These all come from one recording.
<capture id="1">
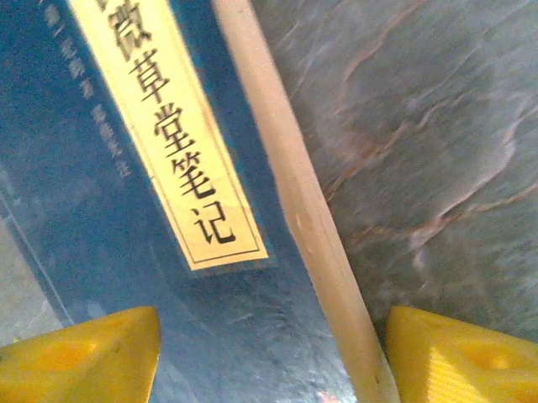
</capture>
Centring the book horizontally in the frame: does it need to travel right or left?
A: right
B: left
A
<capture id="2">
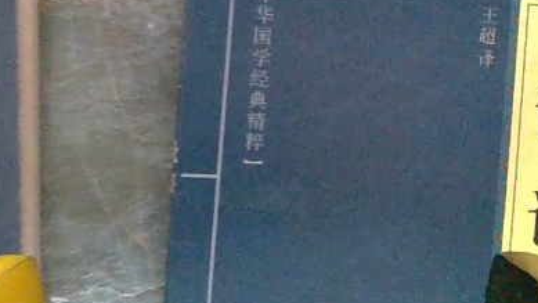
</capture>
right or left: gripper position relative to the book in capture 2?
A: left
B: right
A
